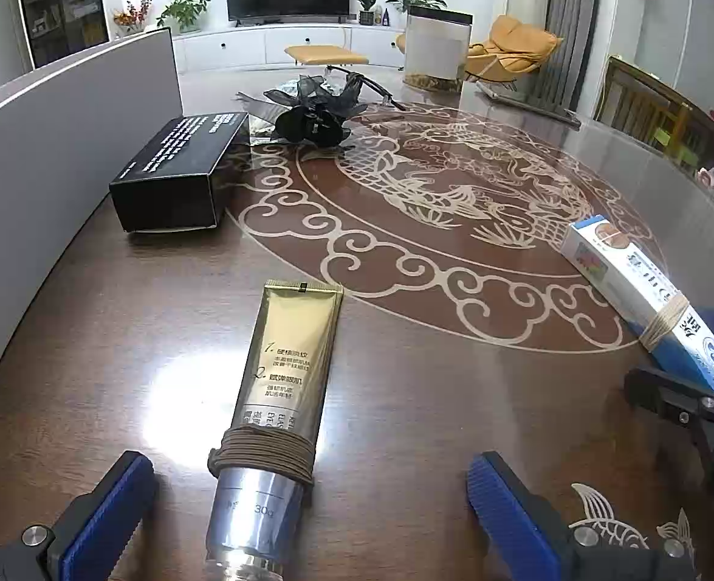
Tell me the distance from the camera to the surface at [36, 231]. Give it in centimetres. Return JSON.
Answer:
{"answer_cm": 14.3}
Tell me the distance from the camera to the surface at [484, 109]. Give it in centimetres. Return JSON.
Answer:
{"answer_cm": 41.7}
Tell me the distance from the camera to the surface at [119, 397]. Give it in centimetres. Return JSON.
Answer:
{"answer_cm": 11.6}
Tell me the distance from the camera to the surface at [336, 218]. Give it in centimetres. Return JSON.
Answer:
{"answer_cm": 20.1}
Tell me the distance from the camera to the surface at [164, 219]. Give it in centimetres. Return JSON.
Answer:
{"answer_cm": 17.4}
